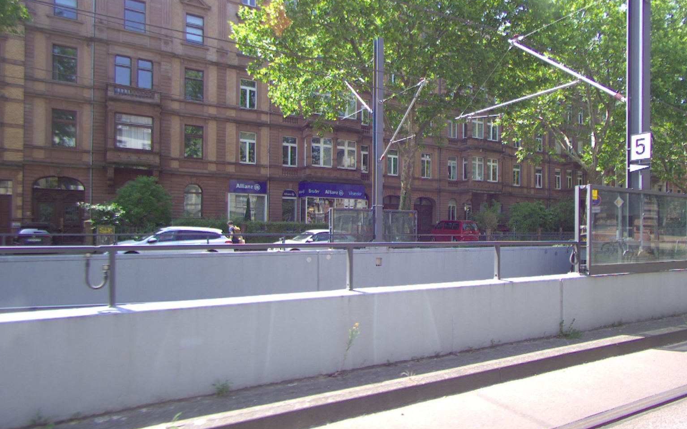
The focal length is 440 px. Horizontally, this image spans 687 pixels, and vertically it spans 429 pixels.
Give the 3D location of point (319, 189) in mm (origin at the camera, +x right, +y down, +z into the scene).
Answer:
(-1738, -1785, 32569)

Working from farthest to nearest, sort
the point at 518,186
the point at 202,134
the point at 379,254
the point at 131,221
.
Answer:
1. the point at 518,186
2. the point at 202,134
3. the point at 131,221
4. the point at 379,254

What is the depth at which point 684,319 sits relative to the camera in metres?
6.17

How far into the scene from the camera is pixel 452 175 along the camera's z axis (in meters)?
40.5

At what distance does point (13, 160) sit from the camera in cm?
2599

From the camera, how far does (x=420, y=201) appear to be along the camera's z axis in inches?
1555

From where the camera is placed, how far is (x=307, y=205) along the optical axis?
39.8m

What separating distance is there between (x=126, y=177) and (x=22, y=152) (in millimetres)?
5230

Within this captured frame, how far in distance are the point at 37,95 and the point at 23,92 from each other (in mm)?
593

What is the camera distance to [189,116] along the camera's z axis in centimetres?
3031

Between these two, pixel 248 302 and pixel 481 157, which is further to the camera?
pixel 481 157

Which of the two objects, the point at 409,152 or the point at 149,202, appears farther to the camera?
the point at 149,202

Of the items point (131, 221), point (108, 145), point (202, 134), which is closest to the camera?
point (131, 221)

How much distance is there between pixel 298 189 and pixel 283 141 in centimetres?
365

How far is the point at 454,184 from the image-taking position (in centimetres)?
4030

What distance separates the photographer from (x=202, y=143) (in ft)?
100

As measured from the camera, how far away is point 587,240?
573cm

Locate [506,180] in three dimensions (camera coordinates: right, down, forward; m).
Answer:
(16.57, -3.28, 43.62)

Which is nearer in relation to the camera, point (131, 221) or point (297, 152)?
point (131, 221)

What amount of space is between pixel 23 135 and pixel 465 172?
32.0 metres

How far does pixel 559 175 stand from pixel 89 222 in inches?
1738

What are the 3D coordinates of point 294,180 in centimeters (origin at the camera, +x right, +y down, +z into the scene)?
(-363, -241, 3319)

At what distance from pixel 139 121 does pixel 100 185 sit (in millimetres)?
4409
